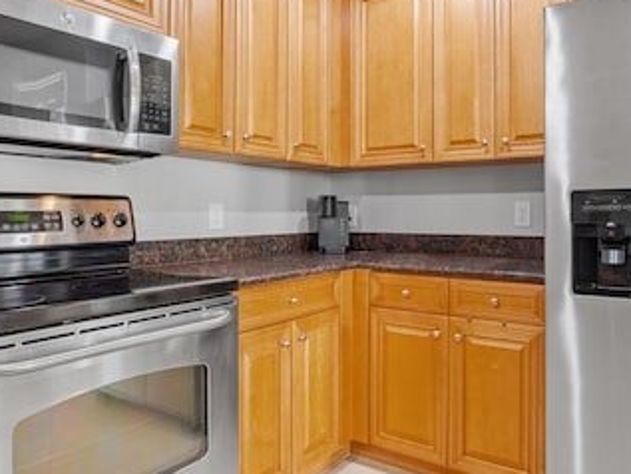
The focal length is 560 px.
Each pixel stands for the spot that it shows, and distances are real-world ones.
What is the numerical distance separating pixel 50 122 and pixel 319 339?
4.18ft

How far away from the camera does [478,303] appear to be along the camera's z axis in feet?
7.09

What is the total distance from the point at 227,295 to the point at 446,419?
1.07 meters

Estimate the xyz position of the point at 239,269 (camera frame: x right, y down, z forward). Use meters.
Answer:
(-0.28, 0.12, 2.26)

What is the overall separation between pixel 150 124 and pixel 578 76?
1.44 metres

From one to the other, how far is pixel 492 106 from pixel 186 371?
1.66 meters

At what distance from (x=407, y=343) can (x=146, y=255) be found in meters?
1.15

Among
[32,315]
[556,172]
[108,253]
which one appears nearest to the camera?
[32,315]

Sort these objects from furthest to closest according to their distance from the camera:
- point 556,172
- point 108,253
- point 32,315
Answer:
point 108,253
point 556,172
point 32,315

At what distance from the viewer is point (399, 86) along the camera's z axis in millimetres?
2679

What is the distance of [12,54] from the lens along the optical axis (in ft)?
5.48

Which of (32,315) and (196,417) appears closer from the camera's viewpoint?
(32,315)

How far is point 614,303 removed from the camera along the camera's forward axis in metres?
1.62

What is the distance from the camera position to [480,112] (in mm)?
2419

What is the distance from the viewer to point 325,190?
3.28 meters

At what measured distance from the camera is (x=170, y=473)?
1736mm

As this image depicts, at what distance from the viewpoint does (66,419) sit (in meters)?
1.49

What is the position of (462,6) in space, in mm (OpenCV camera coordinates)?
(692, -1072, 2453)

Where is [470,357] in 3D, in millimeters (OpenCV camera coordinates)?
(632, 476, 2189)

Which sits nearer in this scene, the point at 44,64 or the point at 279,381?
the point at 44,64

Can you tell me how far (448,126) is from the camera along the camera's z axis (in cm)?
253

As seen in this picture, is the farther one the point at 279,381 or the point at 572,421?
the point at 279,381

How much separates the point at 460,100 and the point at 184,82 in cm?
121
